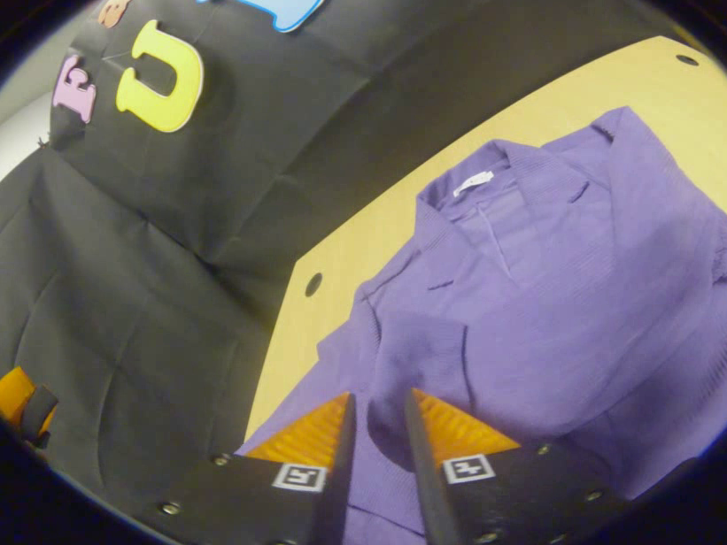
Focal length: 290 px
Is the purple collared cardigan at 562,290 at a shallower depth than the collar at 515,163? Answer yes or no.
yes
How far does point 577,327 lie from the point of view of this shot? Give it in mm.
Roughly 125 millimetres from the viewpoint.
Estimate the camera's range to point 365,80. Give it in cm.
Close to 34 centimetres.
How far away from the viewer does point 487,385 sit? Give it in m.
Estimated at 0.15 metres.
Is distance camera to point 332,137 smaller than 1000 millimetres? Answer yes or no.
yes
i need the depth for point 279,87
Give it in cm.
The camera is 36 centimetres from point 279,87.
